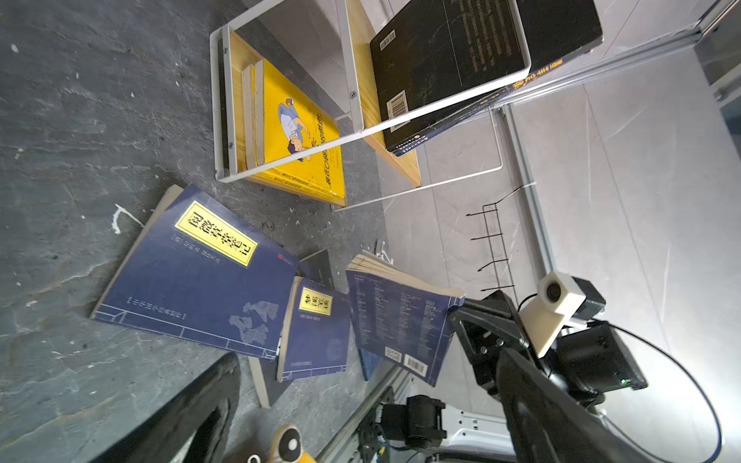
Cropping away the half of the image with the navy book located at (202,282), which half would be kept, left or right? right
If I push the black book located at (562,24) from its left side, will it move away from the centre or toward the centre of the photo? away from the centre
